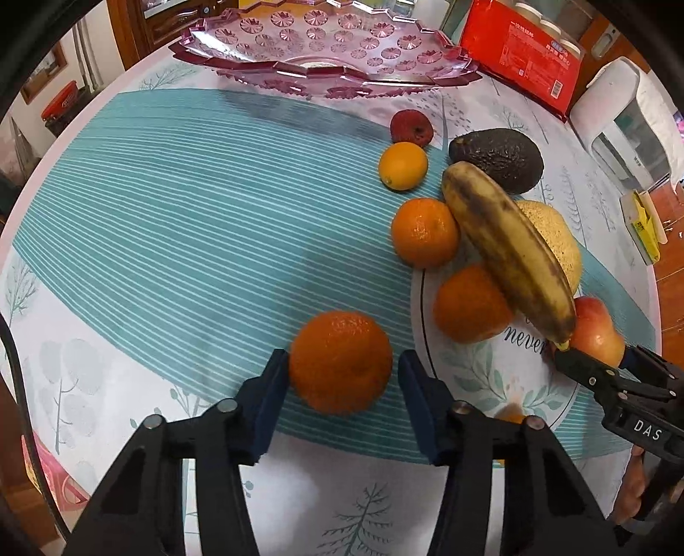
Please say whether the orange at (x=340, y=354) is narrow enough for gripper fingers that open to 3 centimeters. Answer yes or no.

No

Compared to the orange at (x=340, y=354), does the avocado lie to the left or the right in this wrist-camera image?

right

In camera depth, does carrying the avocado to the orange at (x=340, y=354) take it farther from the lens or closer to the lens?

closer

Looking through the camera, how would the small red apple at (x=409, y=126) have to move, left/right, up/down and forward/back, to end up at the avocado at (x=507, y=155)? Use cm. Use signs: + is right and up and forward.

+7.0, -2.0, -1.5

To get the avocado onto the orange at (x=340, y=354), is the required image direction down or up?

down

